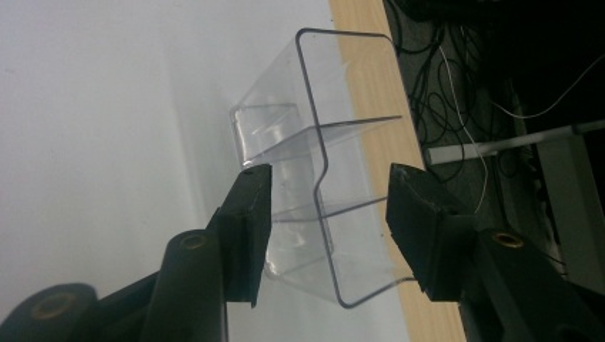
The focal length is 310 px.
From where the picture was taken, the point at (39, 63) is about 171 mm away.
From where the picture was taken, the point at (531, 230) is about 1610 mm away.
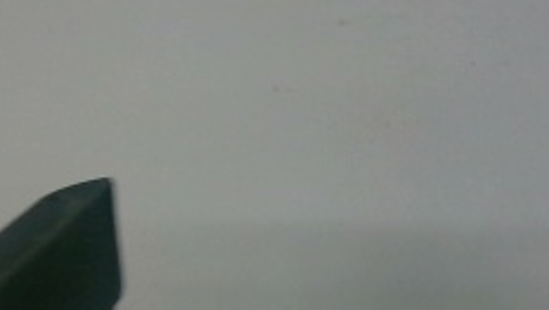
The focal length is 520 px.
From where the picture was taken, the point at (110, 41) is about 268 mm away.
From where the picture was taken, the point at (391, 62) is about 226 mm away.
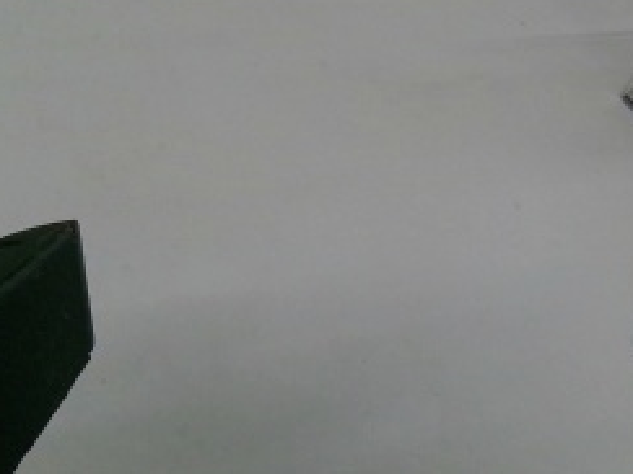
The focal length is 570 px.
From where the picture was taken, the point at (380, 180) is about 213 mm away.
From where the picture was taken, the point at (382, 9) is about 291 mm away.
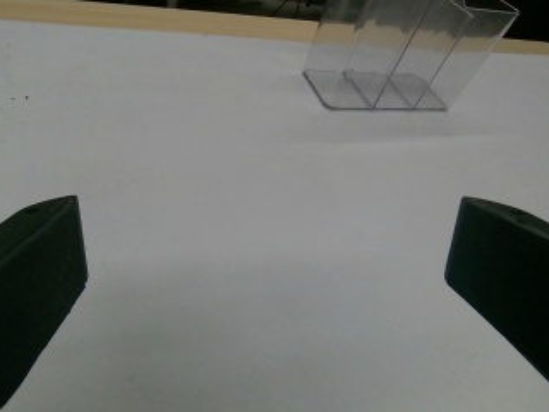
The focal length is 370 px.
From where the picture was taken, the point at (361, 224) is about 228 mm away.
From where the picture was taken, the point at (52, 121) is about 218 mm away.
